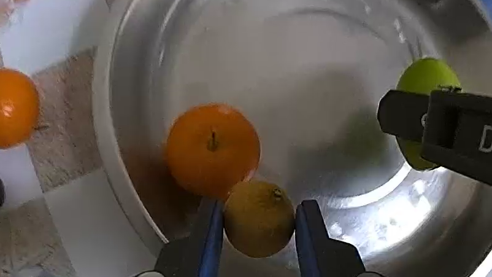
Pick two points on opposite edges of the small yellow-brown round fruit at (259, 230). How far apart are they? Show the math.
Real span ≈ 2.6 cm
Edge pixels: (259, 180), (259, 257)
Apparent span = 257 - 180 = 77 px
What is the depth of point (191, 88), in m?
0.18
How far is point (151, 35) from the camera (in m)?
0.18
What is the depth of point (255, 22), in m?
0.20
